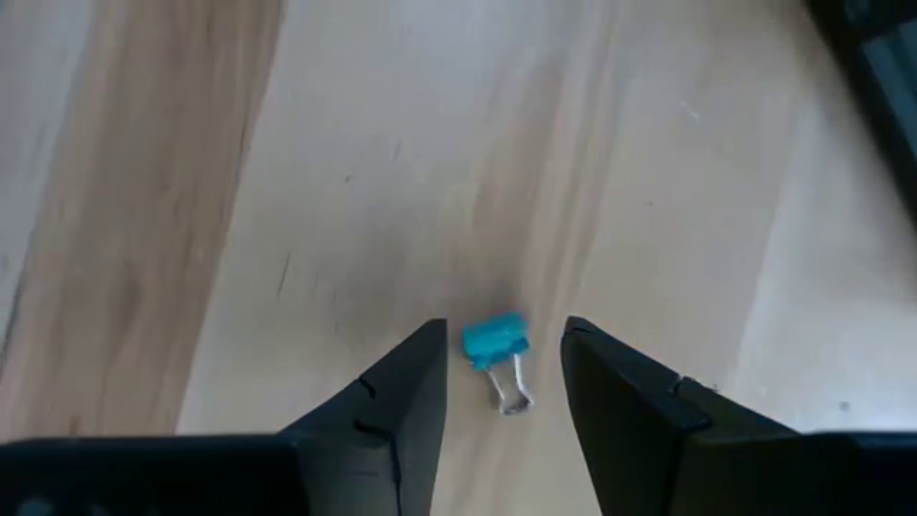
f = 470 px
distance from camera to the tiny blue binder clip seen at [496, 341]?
Approximately 4.3 inches.
